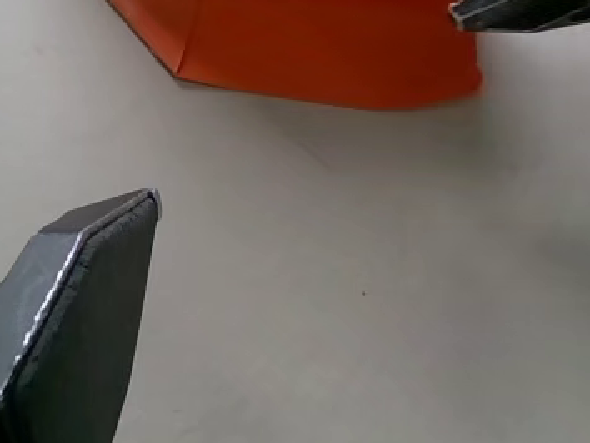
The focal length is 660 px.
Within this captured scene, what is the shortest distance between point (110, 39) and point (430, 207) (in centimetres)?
8.8

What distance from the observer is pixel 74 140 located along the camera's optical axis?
0.484 feet

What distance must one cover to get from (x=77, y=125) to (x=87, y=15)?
33 millimetres

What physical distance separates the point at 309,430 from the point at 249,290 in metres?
0.029

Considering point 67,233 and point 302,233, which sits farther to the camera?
point 302,233

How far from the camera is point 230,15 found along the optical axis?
163mm

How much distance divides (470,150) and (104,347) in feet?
0.340

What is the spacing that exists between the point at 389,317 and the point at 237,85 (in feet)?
0.218

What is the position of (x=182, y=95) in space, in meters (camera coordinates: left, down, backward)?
(0.027, -0.030, -0.156)

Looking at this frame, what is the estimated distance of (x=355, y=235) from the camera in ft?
0.467

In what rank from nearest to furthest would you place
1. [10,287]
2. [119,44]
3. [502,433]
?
[10,287] < [502,433] < [119,44]

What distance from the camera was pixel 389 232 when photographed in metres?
0.143

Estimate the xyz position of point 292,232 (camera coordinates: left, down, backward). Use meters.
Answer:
(0.000, 0.002, -0.141)

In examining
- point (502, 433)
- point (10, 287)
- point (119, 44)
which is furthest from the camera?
point (119, 44)

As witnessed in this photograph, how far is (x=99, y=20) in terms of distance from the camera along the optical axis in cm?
16.4

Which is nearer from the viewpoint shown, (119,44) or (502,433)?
(502,433)

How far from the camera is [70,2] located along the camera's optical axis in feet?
0.542

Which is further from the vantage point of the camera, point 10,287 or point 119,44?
point 119,44

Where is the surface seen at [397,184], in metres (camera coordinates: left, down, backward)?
(-0.023, -0.009, -0.149)

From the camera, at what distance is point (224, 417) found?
0.121 metres

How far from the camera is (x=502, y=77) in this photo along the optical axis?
0.164 meters

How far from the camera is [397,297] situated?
136mm

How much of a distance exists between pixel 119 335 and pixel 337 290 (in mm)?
60
